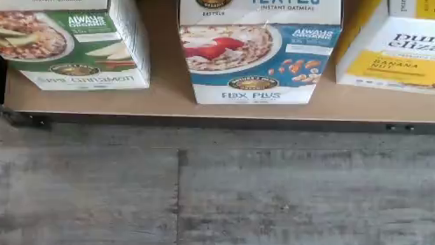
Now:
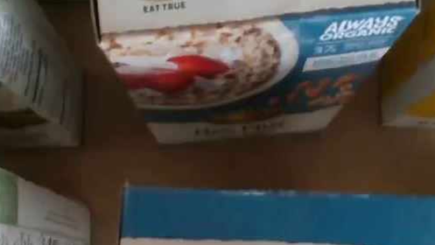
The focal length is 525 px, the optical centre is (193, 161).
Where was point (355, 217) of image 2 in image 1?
out of view
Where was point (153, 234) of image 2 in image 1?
out of view
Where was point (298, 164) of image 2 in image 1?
hidden
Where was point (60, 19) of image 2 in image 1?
out of view
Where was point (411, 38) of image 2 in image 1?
out of view
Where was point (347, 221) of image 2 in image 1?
out of view
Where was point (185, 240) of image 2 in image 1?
out of view
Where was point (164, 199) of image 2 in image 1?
out of view
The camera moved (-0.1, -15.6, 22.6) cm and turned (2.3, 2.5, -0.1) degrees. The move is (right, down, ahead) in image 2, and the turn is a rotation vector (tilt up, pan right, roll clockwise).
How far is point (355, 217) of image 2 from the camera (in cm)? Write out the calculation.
Same point in image 1: out of view, so can't triangulate
Depth: about 18.7 cm
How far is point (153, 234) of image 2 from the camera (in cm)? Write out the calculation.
Same point in image 1: out of view, so can't triangulate
Depth: about 19.0 cm
